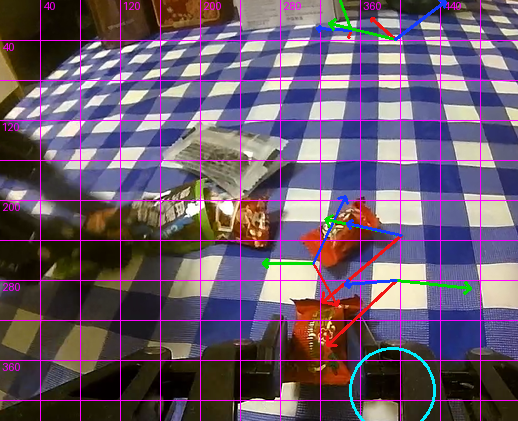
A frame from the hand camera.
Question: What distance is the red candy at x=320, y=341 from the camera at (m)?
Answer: 0.130

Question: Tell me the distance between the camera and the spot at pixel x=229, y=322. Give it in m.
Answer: 0.188

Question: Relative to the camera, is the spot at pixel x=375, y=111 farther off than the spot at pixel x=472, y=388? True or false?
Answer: true

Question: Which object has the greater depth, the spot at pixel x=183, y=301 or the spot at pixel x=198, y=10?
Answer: spot at pixel x=198, y=10

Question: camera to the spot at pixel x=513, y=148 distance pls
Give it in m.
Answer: 0.238

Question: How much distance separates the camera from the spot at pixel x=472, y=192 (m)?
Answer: 0.216

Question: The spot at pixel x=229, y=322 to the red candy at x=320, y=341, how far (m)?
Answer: 0.069

